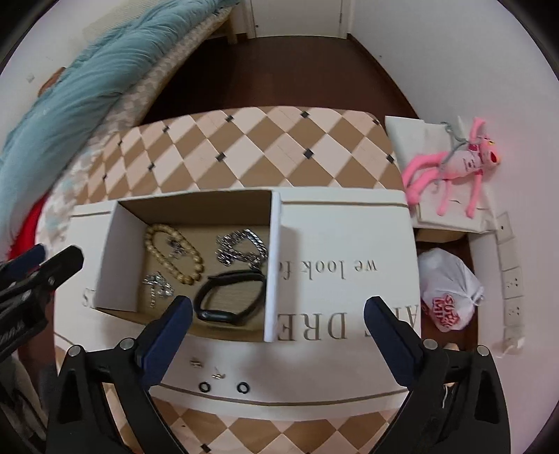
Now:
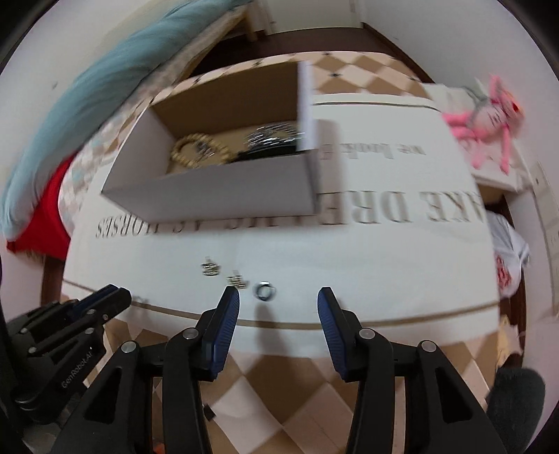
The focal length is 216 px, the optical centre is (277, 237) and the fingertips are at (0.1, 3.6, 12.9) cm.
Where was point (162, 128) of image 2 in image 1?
[134, 220]
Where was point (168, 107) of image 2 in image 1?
[139, 203]
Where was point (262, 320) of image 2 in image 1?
[233, 398]
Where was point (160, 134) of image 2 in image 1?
[133, 227]
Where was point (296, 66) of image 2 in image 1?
[268, 196]
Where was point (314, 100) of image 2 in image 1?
[283, 197]
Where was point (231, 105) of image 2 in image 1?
[202, 213]
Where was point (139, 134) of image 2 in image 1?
[114, 237]
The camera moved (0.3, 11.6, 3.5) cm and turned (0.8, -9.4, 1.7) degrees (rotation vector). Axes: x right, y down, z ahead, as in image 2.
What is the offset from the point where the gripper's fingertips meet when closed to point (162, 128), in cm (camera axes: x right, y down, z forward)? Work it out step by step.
In image 1: (134, 220)
Lens distortion: too large to triangulate
Depth by eye ~ 20.7 cm
Right of the camera ~ -13.8 cm
Down from the camera ~ -13.0 cm
Offset = (right, down, depth) - fingertips = (-13.8, -13.0, 20.7) - (0.1, 3.6, 12.9) = (-13.9, -16.6, 7.8) cm
Between the fingers? no
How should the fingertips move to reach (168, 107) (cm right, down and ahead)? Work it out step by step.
In image 1: (139, 203)
Lens distortion: too large to triangulate
Depth by eye ~ 18.4 cm
Right of the camera ~ -12.1 cm
Down from the camera ~ -14.4 cm
Offset = (right, down, depth) - fingertips = (-12.1, -14.4, 18.4) - (0.1, 3.6, 12.9) = (-12.2, -18.0, 5.5) cm
Between the fingers? no
